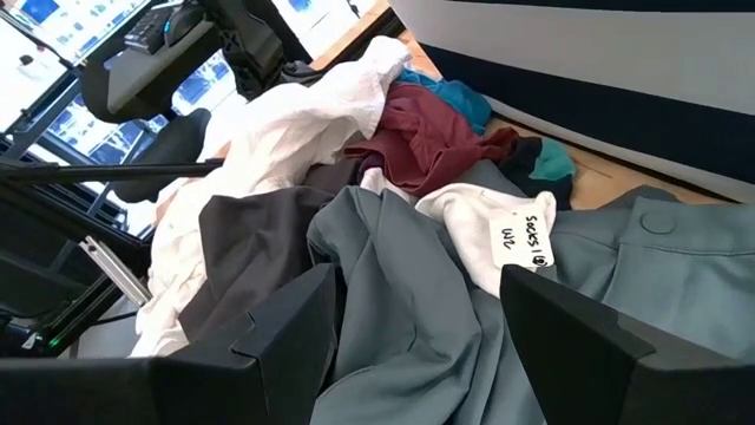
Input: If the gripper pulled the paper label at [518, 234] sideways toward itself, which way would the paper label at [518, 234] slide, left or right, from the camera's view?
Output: left
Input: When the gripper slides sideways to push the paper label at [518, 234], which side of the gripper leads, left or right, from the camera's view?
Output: right
